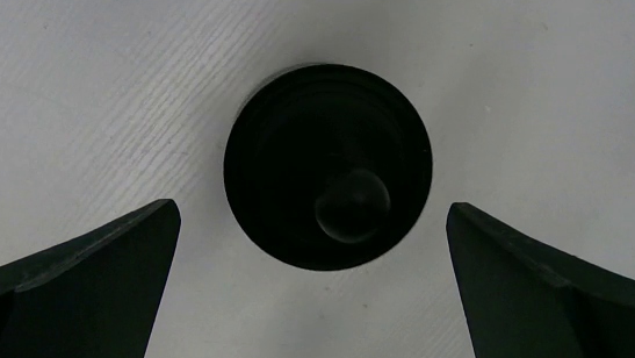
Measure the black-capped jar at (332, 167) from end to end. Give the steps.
Physical span: about 6.2 cm
Edges: (224, 167), (432, 167)
Apparent span = 432 - 224 = 208 px
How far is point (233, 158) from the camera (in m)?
0.126
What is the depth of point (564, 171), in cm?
26.0
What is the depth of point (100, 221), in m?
0.228
